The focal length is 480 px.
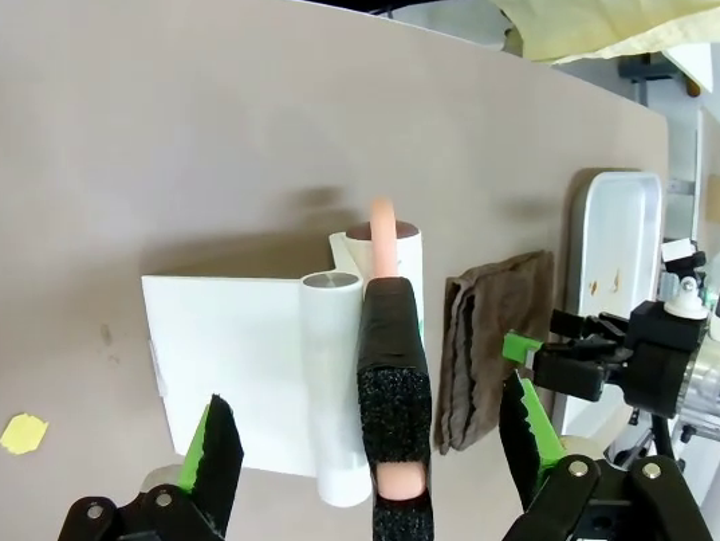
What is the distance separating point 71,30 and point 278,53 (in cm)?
11.3

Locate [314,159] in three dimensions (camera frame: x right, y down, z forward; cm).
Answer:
(-2.6, -6.5, 27.6)

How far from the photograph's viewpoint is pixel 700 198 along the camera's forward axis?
149.5cm

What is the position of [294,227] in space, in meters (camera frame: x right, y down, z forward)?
(-0.038, -0.025, 0.275)

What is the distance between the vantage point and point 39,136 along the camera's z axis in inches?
6.97

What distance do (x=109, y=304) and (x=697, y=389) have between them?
0.37 meters

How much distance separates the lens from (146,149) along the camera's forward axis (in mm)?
212

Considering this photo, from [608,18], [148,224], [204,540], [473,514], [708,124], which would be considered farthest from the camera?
[708,124]

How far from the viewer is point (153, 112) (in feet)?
0.69

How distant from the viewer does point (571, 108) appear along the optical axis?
1.550 feet

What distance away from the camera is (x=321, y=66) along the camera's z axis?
0.27 m

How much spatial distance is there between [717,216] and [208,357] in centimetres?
202.1

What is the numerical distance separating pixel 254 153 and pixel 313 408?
13.6 cm

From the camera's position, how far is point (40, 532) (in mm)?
196

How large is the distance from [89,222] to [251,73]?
0.11 m

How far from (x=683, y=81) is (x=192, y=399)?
4.01m

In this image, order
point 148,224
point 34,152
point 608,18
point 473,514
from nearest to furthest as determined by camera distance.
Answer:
point 34,152 → point 148,224 → point 608,18 → point 473,514

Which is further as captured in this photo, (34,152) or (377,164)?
(377,164)

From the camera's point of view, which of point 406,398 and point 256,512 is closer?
point 406,398

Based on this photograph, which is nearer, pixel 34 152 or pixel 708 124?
pixel 34 152

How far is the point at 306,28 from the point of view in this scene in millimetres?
255

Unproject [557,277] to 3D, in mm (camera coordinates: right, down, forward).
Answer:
(216, 7, 501)

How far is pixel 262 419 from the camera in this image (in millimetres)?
222
